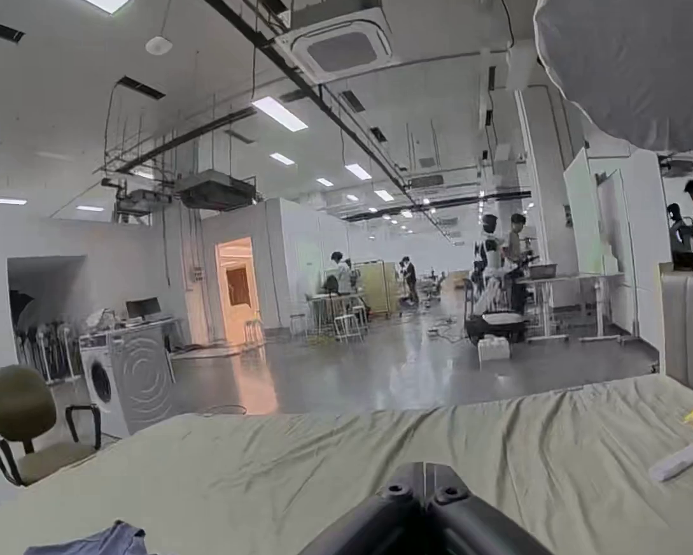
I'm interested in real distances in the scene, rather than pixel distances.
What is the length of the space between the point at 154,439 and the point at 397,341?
4439 millimetres

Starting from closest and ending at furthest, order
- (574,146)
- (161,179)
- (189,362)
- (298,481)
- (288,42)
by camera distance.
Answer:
(298,481), (288,42), (574,146), (189,362), (161,179)

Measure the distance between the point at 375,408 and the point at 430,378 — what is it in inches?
30.47

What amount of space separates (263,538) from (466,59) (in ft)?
25.009

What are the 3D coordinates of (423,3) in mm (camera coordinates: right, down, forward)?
(943, -4388, 4655)

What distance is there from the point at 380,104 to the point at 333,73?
449.6 centimetres

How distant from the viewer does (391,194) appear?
8024mm

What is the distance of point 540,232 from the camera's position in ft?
17.910

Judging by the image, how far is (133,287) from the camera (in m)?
7.100

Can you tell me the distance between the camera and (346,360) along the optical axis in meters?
4.629

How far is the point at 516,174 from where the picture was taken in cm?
686.9

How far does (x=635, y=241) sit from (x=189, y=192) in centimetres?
751.8

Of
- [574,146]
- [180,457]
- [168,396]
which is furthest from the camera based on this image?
[574,146]

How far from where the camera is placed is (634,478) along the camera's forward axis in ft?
1.467

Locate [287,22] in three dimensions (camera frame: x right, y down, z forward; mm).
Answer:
(-1123, -3983, 4856)

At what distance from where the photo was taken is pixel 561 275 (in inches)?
149.06

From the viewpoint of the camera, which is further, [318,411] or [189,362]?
[189,362]

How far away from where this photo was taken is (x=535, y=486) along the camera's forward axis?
54.4 cm

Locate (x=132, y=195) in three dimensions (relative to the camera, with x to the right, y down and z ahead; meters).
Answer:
(-4.696, -1.819, 7.028)

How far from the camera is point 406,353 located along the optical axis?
4.434m

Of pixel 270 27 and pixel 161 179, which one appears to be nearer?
pixel 270 27

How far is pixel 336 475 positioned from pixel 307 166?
8.394 meters

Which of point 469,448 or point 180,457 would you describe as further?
point 180,457
